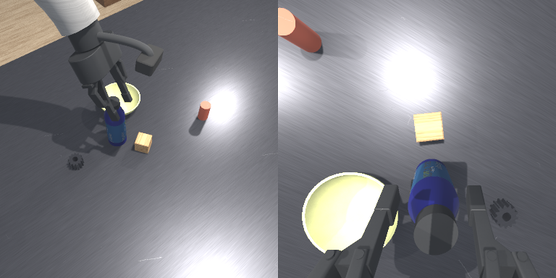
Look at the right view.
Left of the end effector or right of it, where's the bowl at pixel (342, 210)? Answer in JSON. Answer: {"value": "left"}
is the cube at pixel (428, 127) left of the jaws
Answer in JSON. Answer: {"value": true}
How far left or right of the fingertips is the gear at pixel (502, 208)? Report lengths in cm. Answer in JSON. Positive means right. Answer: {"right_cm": 8.7}
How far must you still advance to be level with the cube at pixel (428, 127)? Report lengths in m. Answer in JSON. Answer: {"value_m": 0.096}
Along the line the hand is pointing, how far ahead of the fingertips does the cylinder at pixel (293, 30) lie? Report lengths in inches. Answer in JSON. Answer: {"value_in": 4.4}
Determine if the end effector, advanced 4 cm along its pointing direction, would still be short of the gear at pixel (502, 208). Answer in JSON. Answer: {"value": true}
